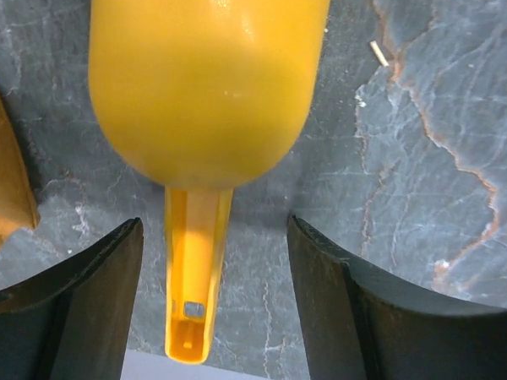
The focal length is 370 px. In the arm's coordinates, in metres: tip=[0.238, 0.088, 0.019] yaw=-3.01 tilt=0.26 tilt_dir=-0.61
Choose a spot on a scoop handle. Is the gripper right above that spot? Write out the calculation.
Scoop handle: at (195, 207)
Going straight down, the gripper lands at: (216, 223)
Error right in the image ≈ -0.004 m
Error up in the image ≈ 0.021 m
Image right, in the arm's axes = (cos(yaw), sin(yaw)) = (cos(-3.01), sin(-3.01)) = (-0.991, -0.131)
Image up, in the arm's axes = (-sin(yaw), cos(yaw)) = (0.131, -0.991)
Move = error right × image right + error up × image up = -0.004 × (-0.991, -0.131) + 0.021 × (0.131, -0.991) = (0.007, -0.020) m
New position = tip + move = (0.238, 0.088) + (0.007, -0.020) = (0.245, 0.068) m
Distance to move = √(0.007² + (-0.020)²) = 0.021 m
Lined up (within 0.02 m)? 0.021 ≥ 0.02, so no
